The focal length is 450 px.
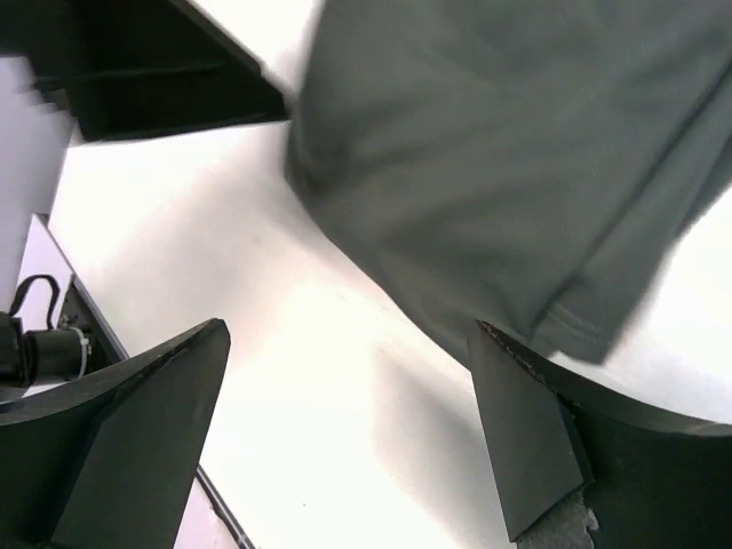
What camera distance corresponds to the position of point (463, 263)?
25.1 cm

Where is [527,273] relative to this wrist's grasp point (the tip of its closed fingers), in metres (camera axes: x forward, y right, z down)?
(0.079, 0.089, -0.020)

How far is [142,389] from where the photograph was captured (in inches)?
3.65

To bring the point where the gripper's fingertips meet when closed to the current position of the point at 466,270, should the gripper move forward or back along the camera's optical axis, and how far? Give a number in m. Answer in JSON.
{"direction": "forward", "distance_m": 0.100}

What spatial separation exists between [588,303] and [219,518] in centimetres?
32.9

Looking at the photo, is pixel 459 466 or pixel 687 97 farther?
pixel 459 466

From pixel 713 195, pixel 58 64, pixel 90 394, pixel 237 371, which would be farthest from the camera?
pixel 237 371

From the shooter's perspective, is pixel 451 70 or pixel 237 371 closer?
pixel 451 70

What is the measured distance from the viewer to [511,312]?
0.763 ft

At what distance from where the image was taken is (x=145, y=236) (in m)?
0.475

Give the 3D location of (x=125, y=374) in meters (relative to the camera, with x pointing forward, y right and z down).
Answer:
(0.094, -0.051, 0.020)

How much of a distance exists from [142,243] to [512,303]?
15.98 inches

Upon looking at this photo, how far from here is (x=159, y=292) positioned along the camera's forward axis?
17.79 inches

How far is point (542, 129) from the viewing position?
0.749 feet

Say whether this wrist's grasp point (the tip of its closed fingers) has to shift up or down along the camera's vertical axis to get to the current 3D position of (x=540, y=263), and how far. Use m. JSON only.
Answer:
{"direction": "up", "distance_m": 0.026}

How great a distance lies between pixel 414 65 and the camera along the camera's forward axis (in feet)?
0.916

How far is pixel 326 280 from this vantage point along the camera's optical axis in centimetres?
31.4

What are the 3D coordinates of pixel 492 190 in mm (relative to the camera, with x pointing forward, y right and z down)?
(243, 68, -49)

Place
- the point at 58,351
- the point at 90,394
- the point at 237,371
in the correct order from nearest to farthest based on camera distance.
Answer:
the point at 90,394 < the point at 237,371 < the point at 58,351

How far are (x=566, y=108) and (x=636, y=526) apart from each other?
20.9 centimetres

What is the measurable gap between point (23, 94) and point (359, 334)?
2.071 ft

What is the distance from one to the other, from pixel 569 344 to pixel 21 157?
76.4 cm

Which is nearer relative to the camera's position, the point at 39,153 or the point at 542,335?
the point at 542,335

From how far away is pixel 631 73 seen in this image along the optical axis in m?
0.205

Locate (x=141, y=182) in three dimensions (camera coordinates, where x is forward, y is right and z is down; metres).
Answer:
(0.490, -0.248, -0.109)

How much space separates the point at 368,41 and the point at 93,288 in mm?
455

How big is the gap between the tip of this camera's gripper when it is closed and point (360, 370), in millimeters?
147
